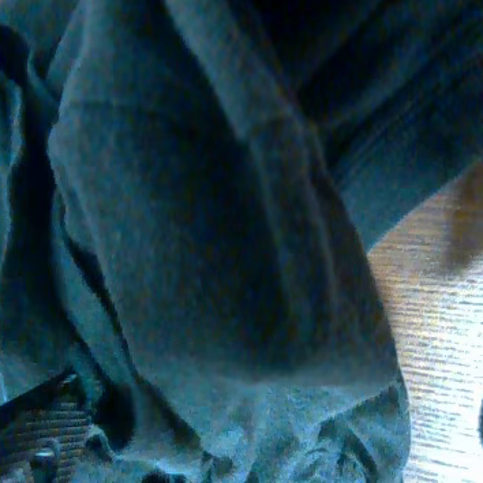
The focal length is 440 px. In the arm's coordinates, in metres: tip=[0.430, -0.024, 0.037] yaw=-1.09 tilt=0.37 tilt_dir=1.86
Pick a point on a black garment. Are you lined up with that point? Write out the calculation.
Black garment: at (141, 156)
Where the gripper would land: (338, 299)
Error right in the picture: about -0.017 m
Error up in the picture: about 0.053 m
Picture right, in the arm's axes = (cos(yaw), sin(yaw)) = (cos(-1.09), sin(-1.09)) = (0.462, -0.887)
Picture up, in the arm's axes = (-sin(yaw), cos(yaw)) = (0.887, 0.462)
Move = error right * picture right + error up * picture up = -0.017 * (0.462, -0.887) + 0.053 * (0.887, 0.462) = (0.039, 0.040) m
Goal = tip + move = (0.430, -0.024) + (0.039, 0.040) = (0.469, 0.016) m
Length of the move = sqrt(0.039^2 + 0.040^2) = 0.056 m
Lined up (within 0.02 m)? 0.056 >= 0.02, so no
